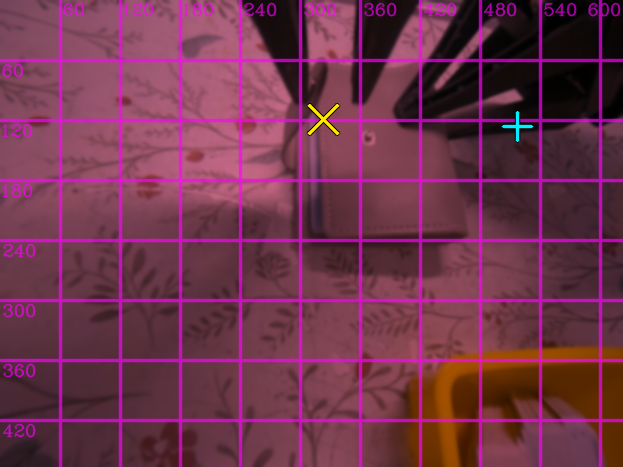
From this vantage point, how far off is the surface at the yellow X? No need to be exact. Roughly 137 millimetres.
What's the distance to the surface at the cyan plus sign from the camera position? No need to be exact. Roughly 129 millimetres.
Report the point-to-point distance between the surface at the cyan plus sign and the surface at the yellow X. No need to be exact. Roughly 100 millimetres.
